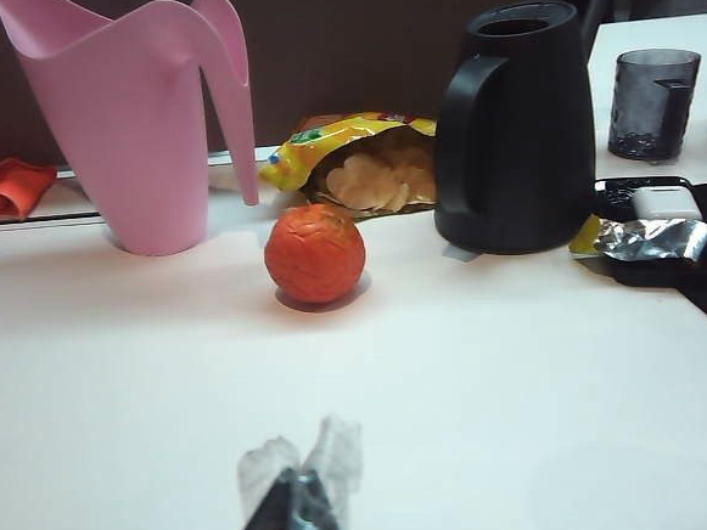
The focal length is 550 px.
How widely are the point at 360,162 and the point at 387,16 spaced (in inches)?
7.31

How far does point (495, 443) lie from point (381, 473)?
0.06m

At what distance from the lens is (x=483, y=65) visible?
1.294ft

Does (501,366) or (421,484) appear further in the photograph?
(501,366)

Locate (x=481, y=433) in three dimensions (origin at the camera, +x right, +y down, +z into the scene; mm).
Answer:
(69, 91, 299)

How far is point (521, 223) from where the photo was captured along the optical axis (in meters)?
0.44

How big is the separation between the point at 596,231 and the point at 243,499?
31.1 centimetres

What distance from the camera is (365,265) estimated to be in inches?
18.28

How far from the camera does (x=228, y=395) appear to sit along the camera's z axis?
1.126 ft

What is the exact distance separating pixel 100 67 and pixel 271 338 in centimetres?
23.4

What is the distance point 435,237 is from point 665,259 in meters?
0.18

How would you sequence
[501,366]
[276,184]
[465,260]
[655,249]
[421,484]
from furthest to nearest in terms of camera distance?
[276,184] → [465,260] → [655,249] → [501,366] → [421,484]

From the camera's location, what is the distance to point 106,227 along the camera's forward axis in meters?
0.58

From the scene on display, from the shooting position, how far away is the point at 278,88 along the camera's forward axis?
2.174 feet

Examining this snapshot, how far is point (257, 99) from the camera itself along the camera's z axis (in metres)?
0.67

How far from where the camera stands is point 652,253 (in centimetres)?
39.7

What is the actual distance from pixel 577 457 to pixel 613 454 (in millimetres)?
18

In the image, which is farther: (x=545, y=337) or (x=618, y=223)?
(x=618, y=223)

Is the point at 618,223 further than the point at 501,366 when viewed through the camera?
Yes

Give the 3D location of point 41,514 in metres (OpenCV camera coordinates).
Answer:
(-0.158, 0.127, 0.281)

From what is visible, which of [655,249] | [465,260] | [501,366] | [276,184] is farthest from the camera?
[276,184]

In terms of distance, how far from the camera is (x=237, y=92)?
16.30 inches

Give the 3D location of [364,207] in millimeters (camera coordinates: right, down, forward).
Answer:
(11, -58, 551)
